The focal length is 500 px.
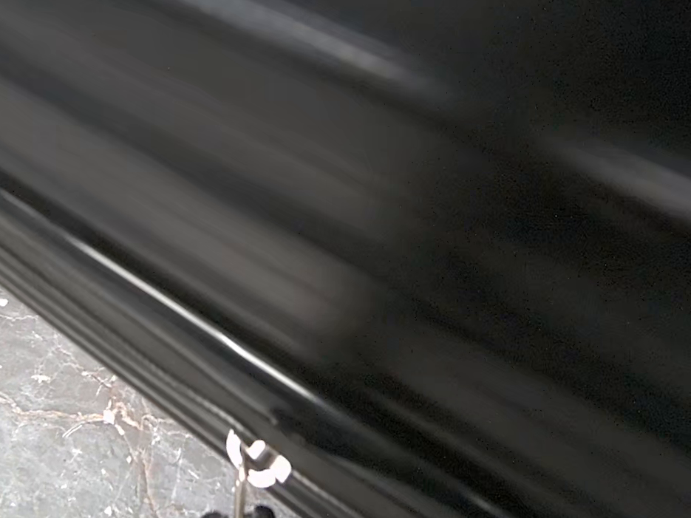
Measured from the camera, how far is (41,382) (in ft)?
0.591

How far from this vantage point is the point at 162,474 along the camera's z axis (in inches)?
6.83

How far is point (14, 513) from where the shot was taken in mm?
156

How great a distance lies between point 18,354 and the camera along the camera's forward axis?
0.604 ft

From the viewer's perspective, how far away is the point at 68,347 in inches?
7.46
